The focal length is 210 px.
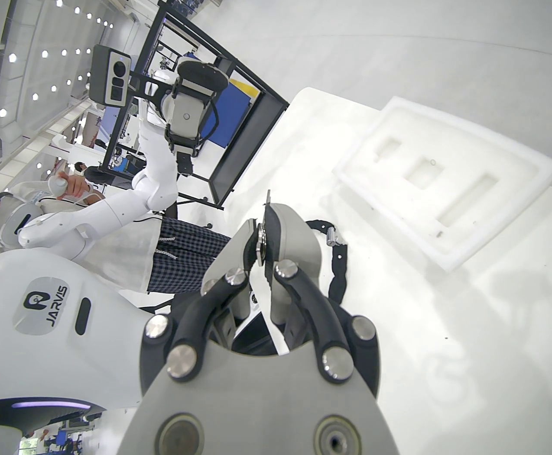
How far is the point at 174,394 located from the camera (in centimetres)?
5.2

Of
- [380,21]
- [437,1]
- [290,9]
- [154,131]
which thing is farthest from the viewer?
[290,9]

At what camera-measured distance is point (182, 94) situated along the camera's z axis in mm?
262

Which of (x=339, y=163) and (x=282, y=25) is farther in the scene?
(x=282, y=25)

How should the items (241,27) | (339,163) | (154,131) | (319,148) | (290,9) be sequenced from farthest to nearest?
1. (241,27)
2. (290,9)
3. (319,148)
4. (339,163)
5. (154,131)

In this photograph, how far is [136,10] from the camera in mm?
4048

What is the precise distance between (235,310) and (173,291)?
101.8cm

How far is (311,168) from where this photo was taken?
1.982 feet

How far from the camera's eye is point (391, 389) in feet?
1.160

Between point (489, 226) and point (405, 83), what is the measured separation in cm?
119.7

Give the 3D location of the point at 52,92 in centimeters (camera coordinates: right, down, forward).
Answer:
(-526.6, -316.2, 415.1)

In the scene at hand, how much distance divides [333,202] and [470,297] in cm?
31.6

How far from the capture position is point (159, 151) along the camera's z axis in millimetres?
470

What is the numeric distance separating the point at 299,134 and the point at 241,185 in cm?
32.2

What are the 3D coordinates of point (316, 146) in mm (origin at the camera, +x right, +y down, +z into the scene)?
(118, -244, 609)

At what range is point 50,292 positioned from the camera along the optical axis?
0.306 meters

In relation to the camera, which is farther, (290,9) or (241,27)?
(241,27)

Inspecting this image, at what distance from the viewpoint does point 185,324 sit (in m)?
0.066

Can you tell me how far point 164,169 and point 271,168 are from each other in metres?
0.355

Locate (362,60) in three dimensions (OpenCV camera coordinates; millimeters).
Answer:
(589, -1132, 1310)

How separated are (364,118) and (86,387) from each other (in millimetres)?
779

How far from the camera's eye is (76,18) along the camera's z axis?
364.5cm
